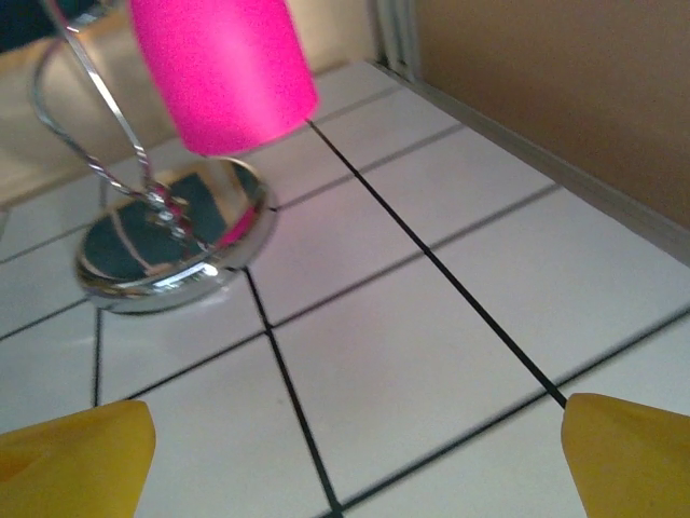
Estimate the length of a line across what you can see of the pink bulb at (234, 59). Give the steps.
True size ~ 7.4 cm
Edges: (156, 87), (297, 37)
Apparent size = sqrt((297 - 156)**2 + (87 - 37)**2) = 150 px
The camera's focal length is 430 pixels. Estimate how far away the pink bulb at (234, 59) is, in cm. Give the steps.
Distance from the camera = focal length * true size / apparent size = 430 * 7.4 / 150 = 21.2 cm
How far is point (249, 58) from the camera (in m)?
0.196
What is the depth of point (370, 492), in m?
0.166
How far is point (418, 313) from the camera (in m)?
0.220
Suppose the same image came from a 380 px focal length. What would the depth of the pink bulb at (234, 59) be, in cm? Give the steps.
Distance from the camera = focal length * true size / apparent size = 380 * 7.4 / 150 = 18.7 cm
